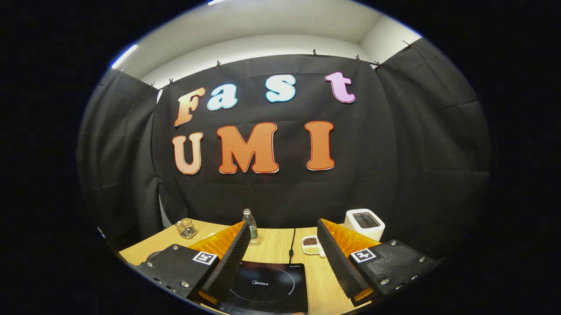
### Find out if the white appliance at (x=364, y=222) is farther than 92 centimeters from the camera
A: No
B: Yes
A

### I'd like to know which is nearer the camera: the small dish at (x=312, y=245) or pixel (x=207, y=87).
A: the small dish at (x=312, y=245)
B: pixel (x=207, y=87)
A

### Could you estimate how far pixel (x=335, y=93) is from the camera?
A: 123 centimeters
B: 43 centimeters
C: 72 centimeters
C

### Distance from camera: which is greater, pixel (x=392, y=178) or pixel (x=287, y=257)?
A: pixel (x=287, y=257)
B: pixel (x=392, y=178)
B

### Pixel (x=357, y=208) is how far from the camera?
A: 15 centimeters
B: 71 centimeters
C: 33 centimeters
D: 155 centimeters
B

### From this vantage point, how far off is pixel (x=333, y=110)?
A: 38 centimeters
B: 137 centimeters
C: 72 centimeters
C

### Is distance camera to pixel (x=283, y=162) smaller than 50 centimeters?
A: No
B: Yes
A

